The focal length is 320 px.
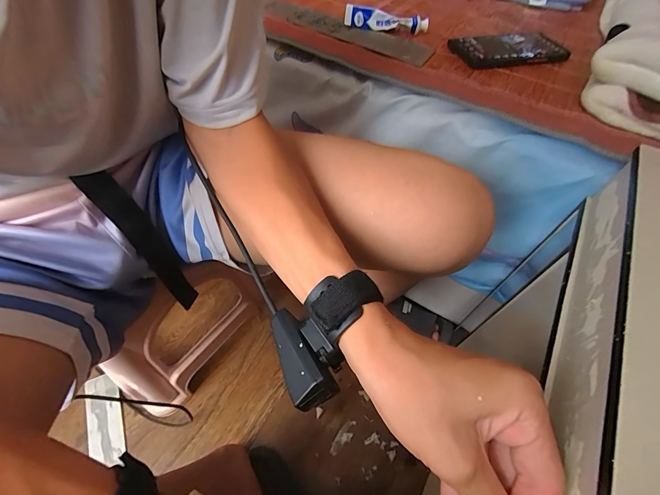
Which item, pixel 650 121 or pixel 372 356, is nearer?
pixel 372 356

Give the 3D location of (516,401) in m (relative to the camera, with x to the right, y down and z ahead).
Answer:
(0.097, 0.080, 0.165)

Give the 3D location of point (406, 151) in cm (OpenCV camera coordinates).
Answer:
(7.3, -9.2, 30.4)

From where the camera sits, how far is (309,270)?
0.737 feet

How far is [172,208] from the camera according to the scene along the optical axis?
1.208ft

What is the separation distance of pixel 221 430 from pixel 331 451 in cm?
22.2

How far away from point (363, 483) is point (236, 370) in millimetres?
329

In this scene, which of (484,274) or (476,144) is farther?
(484,274)

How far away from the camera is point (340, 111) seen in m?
0.467

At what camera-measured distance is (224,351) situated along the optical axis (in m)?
0.702

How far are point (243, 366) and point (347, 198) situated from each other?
0.542 metres

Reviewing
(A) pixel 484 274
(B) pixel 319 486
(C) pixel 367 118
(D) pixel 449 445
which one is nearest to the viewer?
(D) pixel 449 445

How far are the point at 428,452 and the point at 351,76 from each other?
0.432 m

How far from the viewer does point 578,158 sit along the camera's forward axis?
0.348m

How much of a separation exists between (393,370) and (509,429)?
0.066 meters

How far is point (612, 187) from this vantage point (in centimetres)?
31.6

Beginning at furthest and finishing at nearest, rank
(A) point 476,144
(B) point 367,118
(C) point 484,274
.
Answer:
(C) point 484,274, (B) point 367,118, (A) point 476,144

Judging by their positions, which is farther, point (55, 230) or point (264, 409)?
point (264, 409)

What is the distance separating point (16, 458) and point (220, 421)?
1.745 ft

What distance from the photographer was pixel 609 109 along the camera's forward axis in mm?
365

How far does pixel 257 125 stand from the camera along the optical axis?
273mm

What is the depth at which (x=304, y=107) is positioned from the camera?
50.3cm

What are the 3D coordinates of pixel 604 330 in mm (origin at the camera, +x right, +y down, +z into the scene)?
(178, 54, 206)
